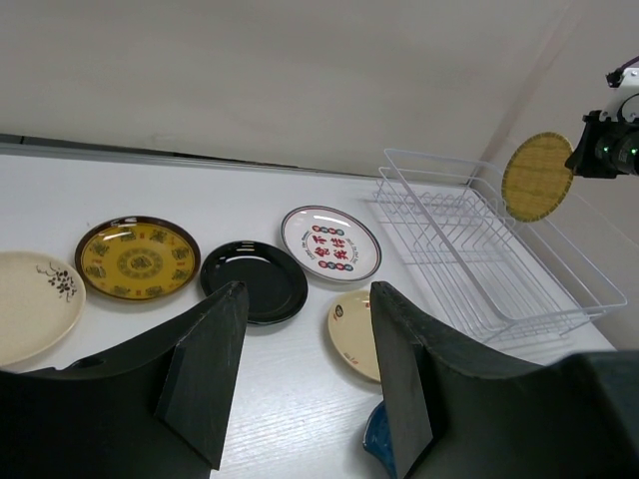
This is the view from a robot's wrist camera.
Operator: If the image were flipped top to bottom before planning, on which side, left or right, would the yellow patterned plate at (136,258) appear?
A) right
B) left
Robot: B)
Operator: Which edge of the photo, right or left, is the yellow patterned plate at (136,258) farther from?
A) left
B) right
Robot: B)
